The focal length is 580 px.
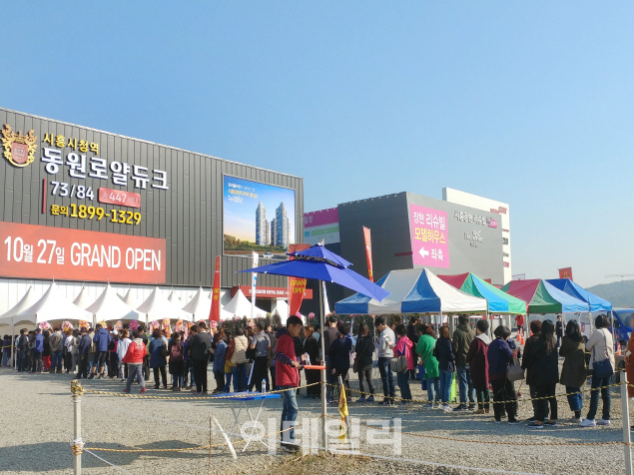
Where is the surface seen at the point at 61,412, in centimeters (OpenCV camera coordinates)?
(-496, 340, 1125)

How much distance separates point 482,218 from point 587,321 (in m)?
37.9

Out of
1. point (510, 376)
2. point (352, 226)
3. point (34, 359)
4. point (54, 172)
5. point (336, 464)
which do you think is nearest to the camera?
point (336, 464)

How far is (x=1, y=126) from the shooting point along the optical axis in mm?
29396

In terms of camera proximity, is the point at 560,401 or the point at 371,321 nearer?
the point at 560,401

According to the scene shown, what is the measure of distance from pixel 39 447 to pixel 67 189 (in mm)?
26105

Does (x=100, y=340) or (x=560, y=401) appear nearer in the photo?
(x=560, y=401)

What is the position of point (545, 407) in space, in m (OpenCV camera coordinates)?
(3.67, 2.73, 9.24)

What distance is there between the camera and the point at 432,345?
37.6 feet

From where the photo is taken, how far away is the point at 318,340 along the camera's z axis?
1311 cm

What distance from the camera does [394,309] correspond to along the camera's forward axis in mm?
13645

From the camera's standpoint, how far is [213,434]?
858 centimetres

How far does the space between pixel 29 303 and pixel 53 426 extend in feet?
57.3

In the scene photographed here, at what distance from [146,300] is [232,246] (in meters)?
12.7

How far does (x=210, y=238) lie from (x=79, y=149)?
10057 mm

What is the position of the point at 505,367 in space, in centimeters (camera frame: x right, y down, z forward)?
(311, 215, 950)

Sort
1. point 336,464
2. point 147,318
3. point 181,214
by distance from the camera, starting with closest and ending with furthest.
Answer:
1. point 336,464
2. point 147,318
3. point 181,214

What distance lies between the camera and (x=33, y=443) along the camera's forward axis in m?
8.26

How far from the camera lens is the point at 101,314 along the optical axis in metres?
24.3

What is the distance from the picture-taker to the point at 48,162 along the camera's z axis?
30932mm

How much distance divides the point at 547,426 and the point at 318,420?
3642 mm

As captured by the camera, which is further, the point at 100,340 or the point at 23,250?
the point at 23,250

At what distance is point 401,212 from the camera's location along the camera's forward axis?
55077 millimetres
